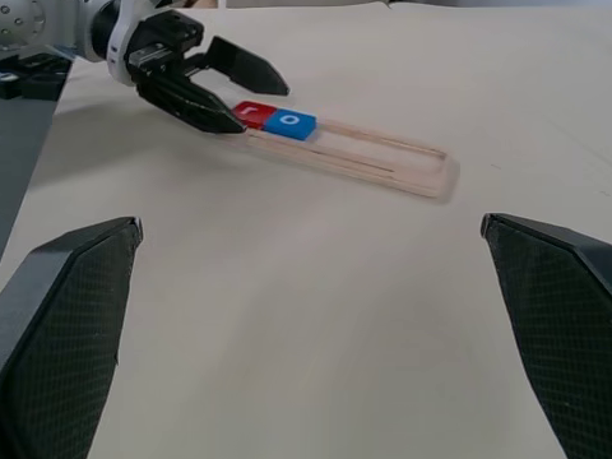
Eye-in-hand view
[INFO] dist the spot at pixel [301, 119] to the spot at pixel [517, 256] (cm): 31.0
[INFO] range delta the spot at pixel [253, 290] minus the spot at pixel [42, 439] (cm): 18.8
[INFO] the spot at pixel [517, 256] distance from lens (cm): 9.2
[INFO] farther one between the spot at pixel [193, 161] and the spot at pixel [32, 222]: spot at pixel [193, 161]
